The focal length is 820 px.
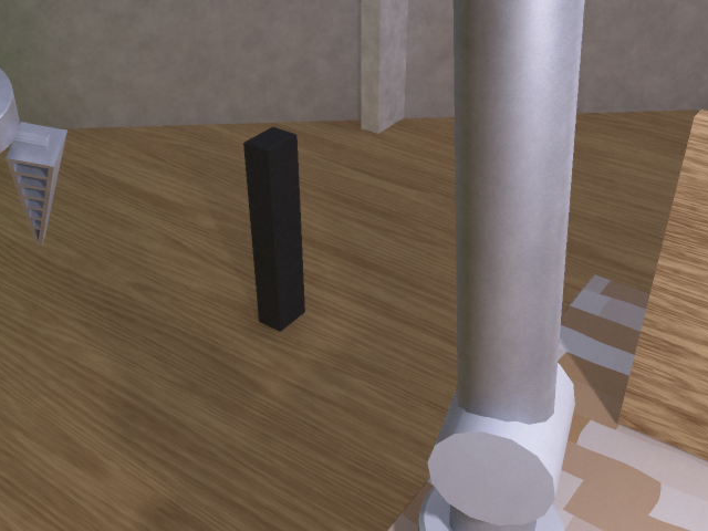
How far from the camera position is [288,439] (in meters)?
1.631

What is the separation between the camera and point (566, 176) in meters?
0.440

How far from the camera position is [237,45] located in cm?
272.5

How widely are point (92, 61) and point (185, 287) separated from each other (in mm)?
1081

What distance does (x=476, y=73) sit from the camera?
0.405 metres

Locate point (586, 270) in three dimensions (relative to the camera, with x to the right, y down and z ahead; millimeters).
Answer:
(607, 13, 2121)

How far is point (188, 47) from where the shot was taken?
106.94 inches

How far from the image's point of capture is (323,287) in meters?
2.063

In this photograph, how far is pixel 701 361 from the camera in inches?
26.26

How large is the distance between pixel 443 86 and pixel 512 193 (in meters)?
2.508

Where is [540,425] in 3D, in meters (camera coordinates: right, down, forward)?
(0.120, 0.103, 0.524)

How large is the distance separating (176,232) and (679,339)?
1.789 metres

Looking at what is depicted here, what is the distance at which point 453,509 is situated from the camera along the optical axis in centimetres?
60.3

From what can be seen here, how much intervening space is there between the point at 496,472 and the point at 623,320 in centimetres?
41.4

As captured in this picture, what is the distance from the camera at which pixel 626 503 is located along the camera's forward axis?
0.676 meters

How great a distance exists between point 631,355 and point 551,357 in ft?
1.207

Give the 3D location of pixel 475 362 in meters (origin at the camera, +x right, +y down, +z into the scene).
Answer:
(0.075, 0.060, 0.505)
